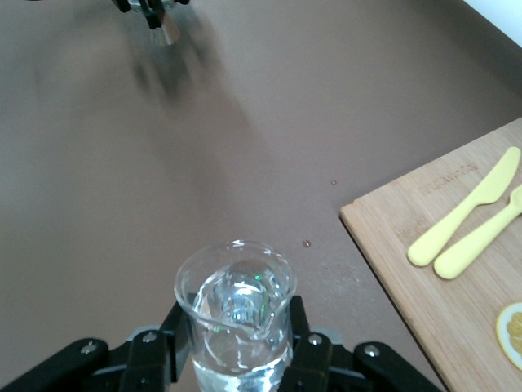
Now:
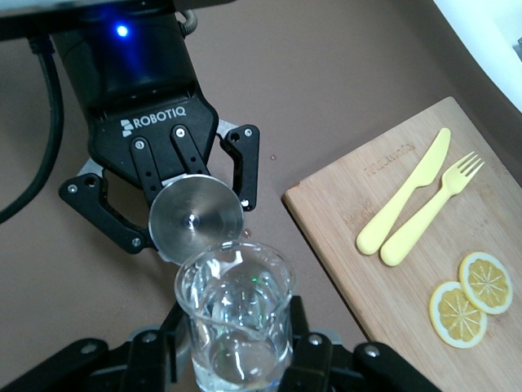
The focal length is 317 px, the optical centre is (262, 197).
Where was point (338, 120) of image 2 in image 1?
[396, 148]
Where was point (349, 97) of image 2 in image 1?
[408, 128]
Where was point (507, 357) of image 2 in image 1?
out of view
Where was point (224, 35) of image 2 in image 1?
[297, 91]
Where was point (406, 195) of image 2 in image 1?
[465, 212]
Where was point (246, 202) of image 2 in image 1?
moved
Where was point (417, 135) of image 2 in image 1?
[480, 156]
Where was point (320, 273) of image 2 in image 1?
[374, 283]
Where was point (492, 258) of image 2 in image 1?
out of view
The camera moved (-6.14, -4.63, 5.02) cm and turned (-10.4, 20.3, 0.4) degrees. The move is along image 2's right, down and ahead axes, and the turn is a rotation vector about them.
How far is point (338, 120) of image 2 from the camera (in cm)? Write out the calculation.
Match in image 1: (396, 148)
Lens distortion: small
Corrected for the turn = (396, 148) rotated by (10.4, -20.3, -0.4) degrees = (279, 92)
Parallax in x = 279 - 338 = -59 px
Pixels from centre = 279 - 262 = 17 px
Depth = (focal length × move right - pixels from centre × move ahead) / parallax = (317 × (-6.14) - 17 × 5.02) / (-59) = (-1946.38 - 85.34) / (-59) = -2031.72 / (-59) = 34.4 cm
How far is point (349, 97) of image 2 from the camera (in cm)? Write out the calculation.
Match in image 1: (408, 128)
Lens distortion: small
Corrected for the turn = (408, 128) rotated by (10.4, -20.3, -0.4) degrees = (290, 73)
Parallax in x = 290 - 349 = -59 px
Pixels from centre = 290 - 262 = 28 px
Depth = (focal length × move right - pixels from centre × move ahead) / parallax = (317 × (-6.14) - 28 × 5.02) / (-59) = (-1946.38 - 140.56) / (-59) = -2086.94 / (-59) = 35.4 cm
